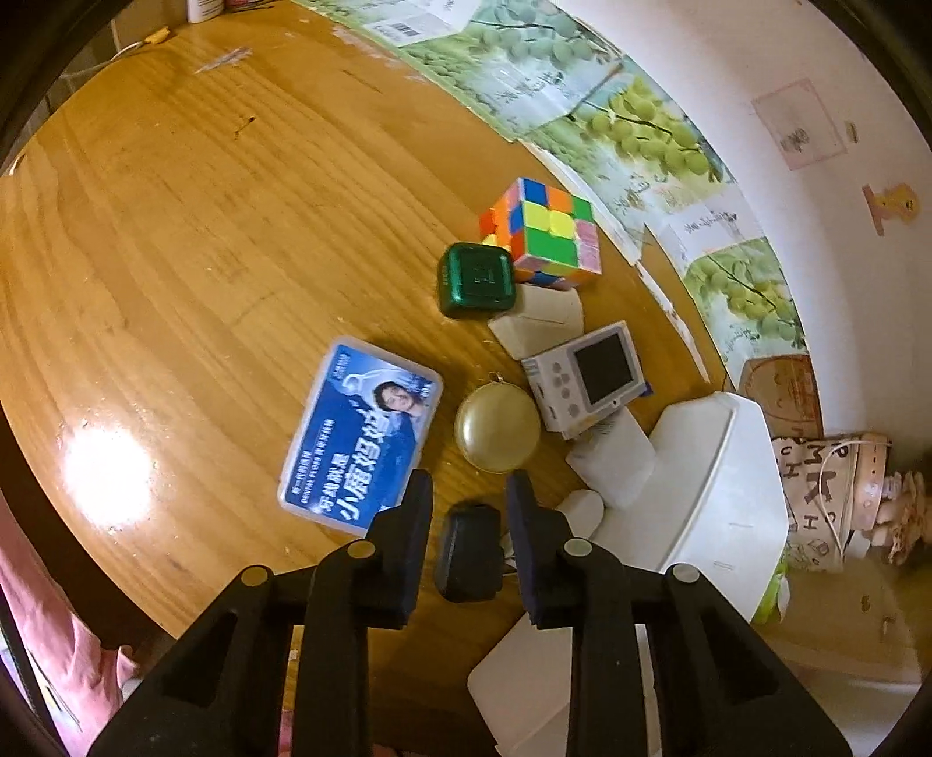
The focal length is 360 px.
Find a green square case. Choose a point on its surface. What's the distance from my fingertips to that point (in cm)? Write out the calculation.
Where the fingertips would meet: pixel (466, 483), depth ≈ 13.1 cm
Green square case: pixel (478, 279), depth ≈ 17.7 cm
Ahead = object depth - fingertip depth = 17.7 - 13.1 = 4.6 cm
Right of the fingertips ≈ 0.6 cm
Down from the fingertips ≈ -9.1 cm
Straight-line distance = √(ahead² + right² + down²) = √(4.6² + 0.6² + (-9.1)²) = 10.2 cm
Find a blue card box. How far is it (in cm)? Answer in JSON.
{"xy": [362, 437], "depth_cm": 15.7}
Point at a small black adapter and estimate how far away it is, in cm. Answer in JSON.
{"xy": [469, 552], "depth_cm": 18.4}
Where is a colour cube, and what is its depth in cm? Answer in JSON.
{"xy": [544, 232], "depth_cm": 18.2}
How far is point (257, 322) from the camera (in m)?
0.171
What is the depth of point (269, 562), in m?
0.163
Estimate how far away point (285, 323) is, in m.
0.177
